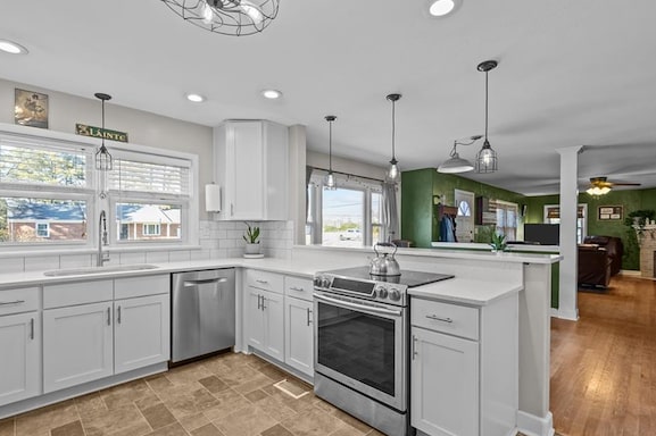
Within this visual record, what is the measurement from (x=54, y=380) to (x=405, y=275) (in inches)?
102

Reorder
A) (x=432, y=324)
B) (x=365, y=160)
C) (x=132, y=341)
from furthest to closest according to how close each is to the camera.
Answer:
(x=365, y=160) > (x=132, y=341) > (x=432, y=324)

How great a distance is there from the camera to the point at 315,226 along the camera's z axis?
5.12 m

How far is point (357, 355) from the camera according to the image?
216cm

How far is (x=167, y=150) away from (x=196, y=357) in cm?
210

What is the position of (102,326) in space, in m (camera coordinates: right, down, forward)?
(-1.72, 0.83, 2.45)

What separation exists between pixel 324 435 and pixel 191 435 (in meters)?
0.81

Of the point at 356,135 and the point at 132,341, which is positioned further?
the point at 356,135

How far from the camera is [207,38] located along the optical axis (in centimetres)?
202

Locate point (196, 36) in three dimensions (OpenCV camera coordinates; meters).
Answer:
(-0.81, -1.11, 2.00)

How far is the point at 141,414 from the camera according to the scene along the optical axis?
215cm

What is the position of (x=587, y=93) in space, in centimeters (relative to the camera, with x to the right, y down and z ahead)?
(224, -107, 293)

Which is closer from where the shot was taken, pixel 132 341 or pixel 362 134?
pixel 132 341

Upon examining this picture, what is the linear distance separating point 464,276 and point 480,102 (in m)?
1.76

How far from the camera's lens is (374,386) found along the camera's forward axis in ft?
6.71

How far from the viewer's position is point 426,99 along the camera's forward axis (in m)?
3.06

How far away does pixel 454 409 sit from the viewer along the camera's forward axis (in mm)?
1742

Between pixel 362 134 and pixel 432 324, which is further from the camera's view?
pixel 362 134

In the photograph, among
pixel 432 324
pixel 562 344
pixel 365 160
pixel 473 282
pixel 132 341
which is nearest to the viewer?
pixel 432 324

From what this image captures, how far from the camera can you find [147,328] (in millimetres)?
2678

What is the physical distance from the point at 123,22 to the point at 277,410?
2601mm

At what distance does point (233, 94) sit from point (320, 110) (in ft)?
2.87

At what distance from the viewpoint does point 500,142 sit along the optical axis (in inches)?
181
